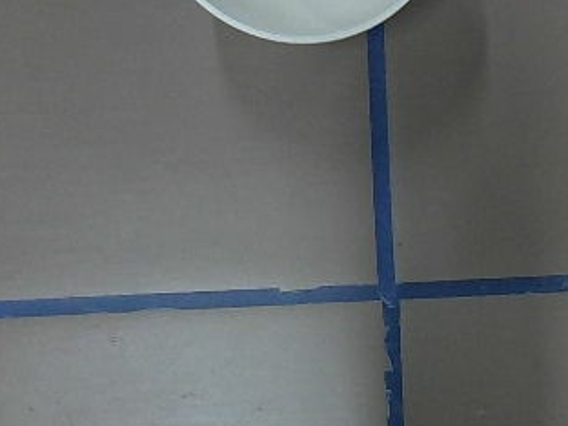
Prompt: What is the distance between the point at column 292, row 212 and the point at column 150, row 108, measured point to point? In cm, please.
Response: 9.9 cm.

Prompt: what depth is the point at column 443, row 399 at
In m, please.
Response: 0.482 m.

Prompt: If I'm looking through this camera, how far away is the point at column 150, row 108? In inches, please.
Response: 19.6 in.

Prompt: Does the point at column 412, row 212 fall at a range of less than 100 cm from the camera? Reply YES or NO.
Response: YES.

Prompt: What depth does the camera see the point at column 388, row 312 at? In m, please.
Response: 0.486 m.

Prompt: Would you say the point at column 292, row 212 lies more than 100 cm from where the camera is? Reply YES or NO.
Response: NO.

